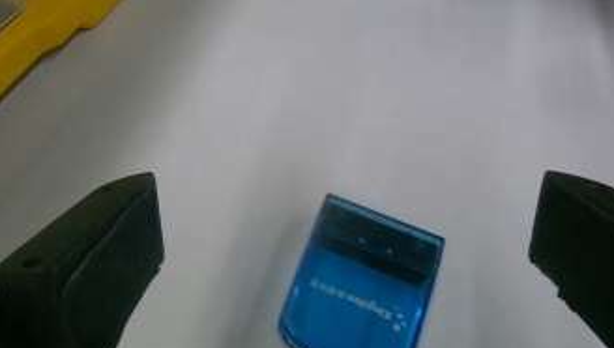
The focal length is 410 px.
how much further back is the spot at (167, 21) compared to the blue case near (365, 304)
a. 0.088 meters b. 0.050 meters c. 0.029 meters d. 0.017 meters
a

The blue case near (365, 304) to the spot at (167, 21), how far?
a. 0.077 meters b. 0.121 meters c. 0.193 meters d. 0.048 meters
c

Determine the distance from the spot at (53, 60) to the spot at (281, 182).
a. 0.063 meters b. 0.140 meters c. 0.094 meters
b

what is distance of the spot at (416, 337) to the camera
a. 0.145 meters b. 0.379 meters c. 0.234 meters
a

